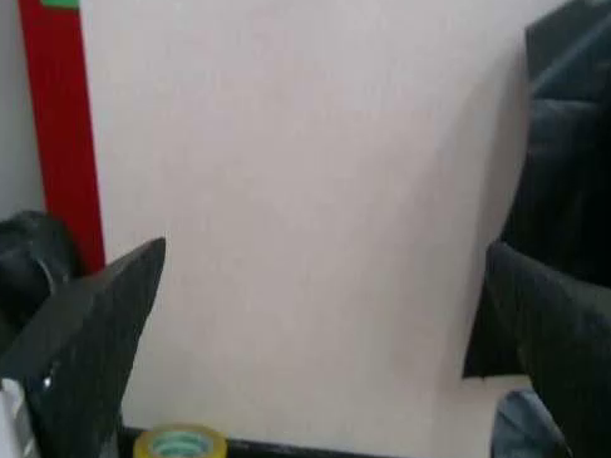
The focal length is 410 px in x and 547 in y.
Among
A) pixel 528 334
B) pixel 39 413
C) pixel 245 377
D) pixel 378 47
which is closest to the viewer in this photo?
pixel 39 413

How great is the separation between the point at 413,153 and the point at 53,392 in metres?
0.448

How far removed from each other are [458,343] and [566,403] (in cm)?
48.4

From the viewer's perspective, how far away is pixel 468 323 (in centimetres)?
53.4

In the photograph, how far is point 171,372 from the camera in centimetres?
56.9

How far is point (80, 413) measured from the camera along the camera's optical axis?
8.0 cm

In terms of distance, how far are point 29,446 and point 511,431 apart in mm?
378

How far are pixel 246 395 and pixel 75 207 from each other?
364 millimetres

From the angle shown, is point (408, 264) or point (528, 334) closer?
point (528, 334)

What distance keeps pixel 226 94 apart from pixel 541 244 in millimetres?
360

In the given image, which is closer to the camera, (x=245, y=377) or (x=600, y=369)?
(x=600, y=369)

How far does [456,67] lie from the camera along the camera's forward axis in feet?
1.476

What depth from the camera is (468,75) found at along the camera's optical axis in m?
0.452

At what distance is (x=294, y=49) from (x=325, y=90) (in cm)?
4.8

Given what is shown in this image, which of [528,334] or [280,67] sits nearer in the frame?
[528,334]

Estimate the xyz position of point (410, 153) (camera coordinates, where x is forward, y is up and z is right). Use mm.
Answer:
(476, 64, 122)

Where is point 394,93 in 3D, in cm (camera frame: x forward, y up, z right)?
(45.9, 11.2, 9.9)

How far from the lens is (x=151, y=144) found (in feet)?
1.587

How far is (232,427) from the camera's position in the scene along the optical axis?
0.590m

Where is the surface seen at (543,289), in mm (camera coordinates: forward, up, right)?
(99, -11, 58)

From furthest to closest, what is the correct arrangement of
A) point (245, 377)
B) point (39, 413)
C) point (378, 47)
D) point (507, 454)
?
point (245, 377), point (378, 47), point (507, 454), point (39, 413)

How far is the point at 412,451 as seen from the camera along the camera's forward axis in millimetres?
593

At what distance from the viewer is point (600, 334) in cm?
8.3
